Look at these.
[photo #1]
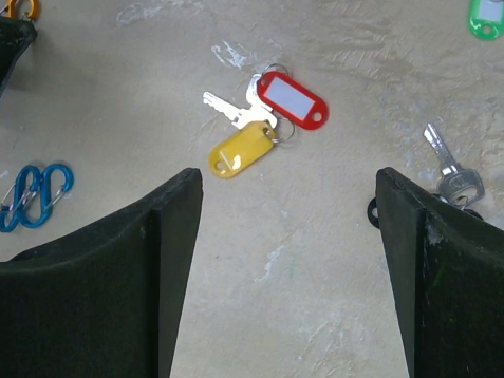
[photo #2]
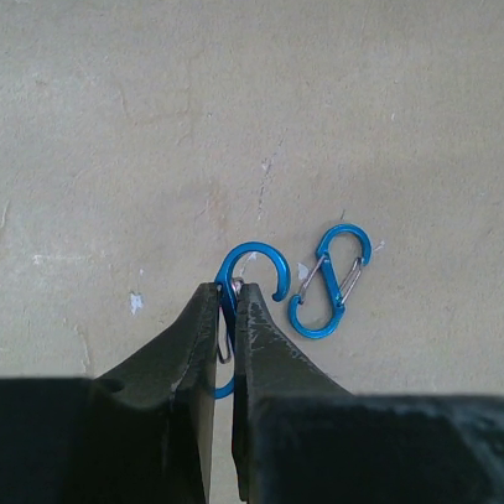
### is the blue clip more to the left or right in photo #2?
Right

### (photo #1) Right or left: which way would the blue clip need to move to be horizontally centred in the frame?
Right

